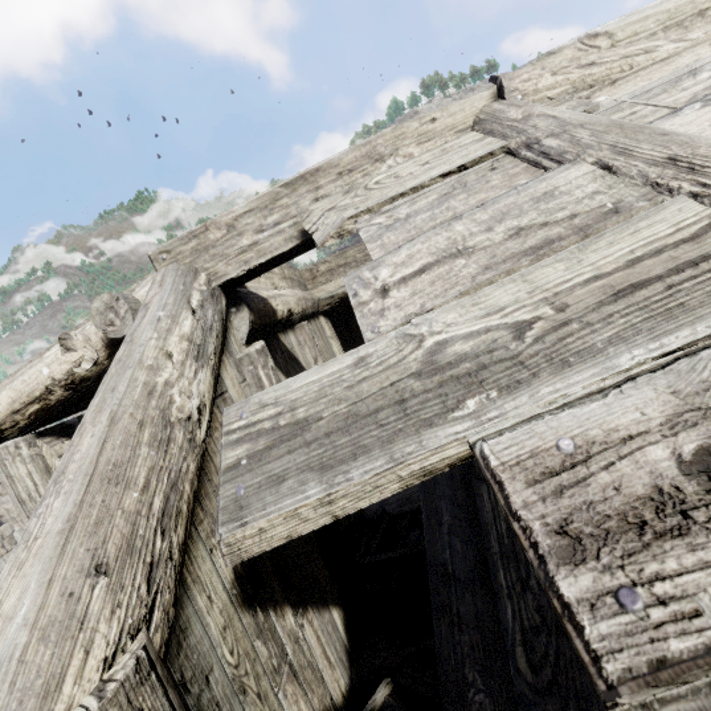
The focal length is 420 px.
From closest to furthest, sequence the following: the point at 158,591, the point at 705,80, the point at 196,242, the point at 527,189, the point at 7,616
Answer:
the point at 7,616, the point at 158,591, the point at 527,189, the point at 705,80, the point at 196,242

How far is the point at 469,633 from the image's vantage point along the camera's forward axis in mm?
1908

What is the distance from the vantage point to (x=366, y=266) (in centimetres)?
201

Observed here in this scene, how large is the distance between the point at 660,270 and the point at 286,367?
359cm

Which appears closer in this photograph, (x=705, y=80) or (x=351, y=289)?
(x=351, y=289)

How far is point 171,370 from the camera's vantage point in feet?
6.94

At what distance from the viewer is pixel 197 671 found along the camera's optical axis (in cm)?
146

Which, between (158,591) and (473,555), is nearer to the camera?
(158,591)

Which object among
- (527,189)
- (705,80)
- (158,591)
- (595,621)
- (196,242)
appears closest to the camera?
(595,621)

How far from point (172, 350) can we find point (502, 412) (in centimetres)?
176

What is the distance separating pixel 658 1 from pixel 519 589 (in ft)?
11.7

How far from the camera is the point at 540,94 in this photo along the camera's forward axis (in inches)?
105

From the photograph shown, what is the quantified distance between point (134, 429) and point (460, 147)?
2388 mm

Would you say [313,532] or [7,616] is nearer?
[7,616]

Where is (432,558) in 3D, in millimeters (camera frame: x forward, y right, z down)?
(2311, 437, 1146)

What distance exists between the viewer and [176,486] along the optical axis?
65.4 inches

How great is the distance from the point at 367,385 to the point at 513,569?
4.26 feet

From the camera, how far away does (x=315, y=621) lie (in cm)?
251

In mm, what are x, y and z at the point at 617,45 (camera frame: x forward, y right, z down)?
(2713, 1667, -1957)

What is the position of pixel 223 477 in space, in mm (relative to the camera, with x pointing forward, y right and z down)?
(1378, -426, 397)

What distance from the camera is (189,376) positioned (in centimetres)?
217

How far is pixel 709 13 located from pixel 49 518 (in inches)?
171

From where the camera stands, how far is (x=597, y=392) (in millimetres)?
1031
